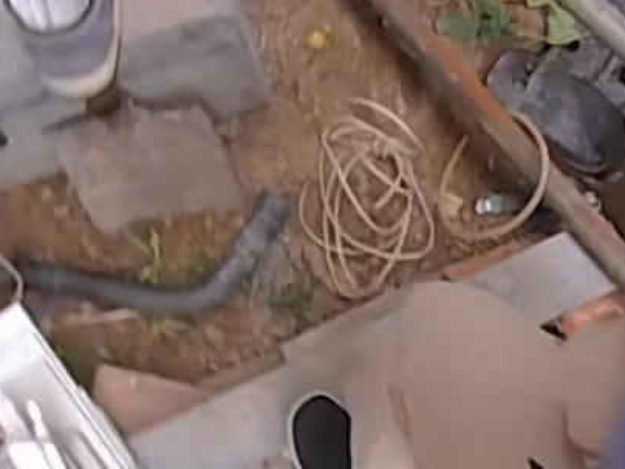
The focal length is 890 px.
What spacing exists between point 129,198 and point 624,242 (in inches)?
25.86

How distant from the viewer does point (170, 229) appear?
48.67 inches

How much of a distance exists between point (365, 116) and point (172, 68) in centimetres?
31.7

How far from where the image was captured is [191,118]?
1049 mm

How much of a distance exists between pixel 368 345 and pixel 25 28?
0.57 m

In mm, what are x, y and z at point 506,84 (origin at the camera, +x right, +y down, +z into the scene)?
(266, -206, 1197)

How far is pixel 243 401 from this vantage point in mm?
1103

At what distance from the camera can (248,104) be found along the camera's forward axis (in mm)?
1229

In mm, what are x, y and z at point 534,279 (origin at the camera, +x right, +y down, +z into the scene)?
(279, 55, 1103)

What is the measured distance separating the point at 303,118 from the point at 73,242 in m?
0.37

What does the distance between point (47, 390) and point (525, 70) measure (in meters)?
0.74

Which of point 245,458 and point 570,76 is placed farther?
point 570,76

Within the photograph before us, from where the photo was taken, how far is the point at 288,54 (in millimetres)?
1259

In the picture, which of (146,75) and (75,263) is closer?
(146,75)

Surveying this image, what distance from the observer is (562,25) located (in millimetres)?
1243

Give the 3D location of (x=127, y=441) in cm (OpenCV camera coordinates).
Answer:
(-22.2, 25.0, 109.9)

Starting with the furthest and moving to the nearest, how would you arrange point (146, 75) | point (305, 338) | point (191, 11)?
point (305, 338) > point (146, 75) > point (191, 11)

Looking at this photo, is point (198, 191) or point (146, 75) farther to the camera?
point (198, 191)

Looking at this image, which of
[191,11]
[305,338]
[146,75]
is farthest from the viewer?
[305,338]

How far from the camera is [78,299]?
1.23 metres

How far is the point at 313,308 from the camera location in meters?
1.24

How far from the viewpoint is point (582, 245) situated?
1.12 metres

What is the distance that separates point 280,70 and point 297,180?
0.16m
